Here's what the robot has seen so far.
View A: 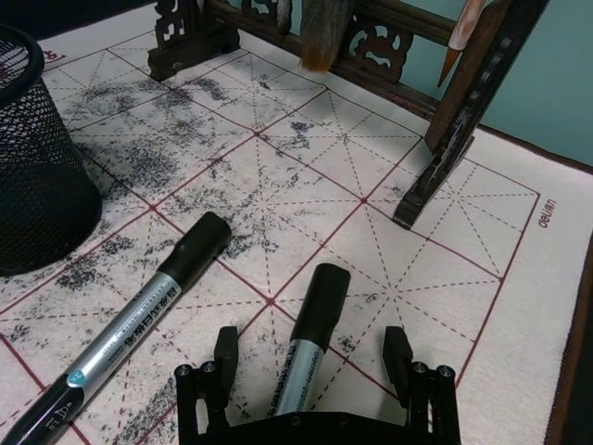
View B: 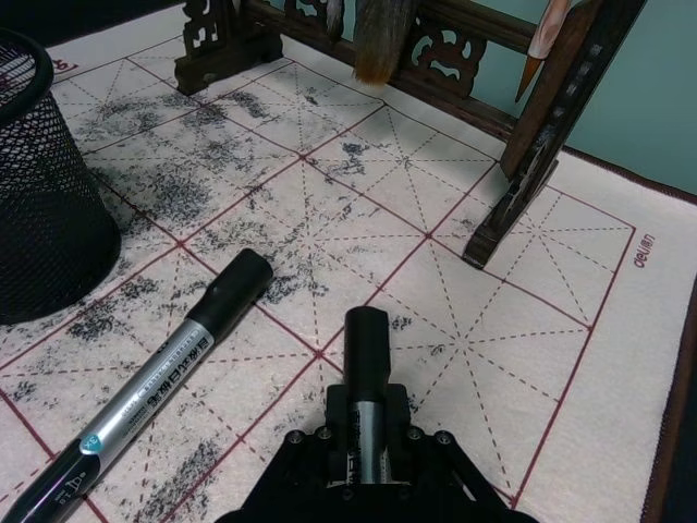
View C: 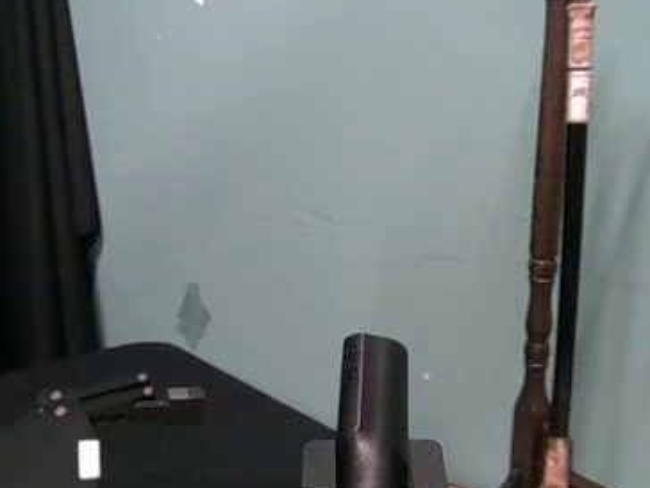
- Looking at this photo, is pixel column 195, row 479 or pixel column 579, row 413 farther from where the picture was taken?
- Pixel column 195, row 479
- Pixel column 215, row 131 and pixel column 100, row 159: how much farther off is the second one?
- 209 millimeters
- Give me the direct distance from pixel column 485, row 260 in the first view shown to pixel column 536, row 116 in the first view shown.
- 160 millimeters
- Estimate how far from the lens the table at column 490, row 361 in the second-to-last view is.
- 207 millimeters
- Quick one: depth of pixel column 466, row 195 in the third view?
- 478 millimeters
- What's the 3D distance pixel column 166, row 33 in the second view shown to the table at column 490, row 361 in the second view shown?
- 393 millimeters
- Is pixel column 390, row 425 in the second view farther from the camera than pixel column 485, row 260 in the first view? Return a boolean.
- False
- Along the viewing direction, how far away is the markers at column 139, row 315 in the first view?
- 176 millimeters
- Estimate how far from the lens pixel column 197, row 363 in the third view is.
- 758 millimeters
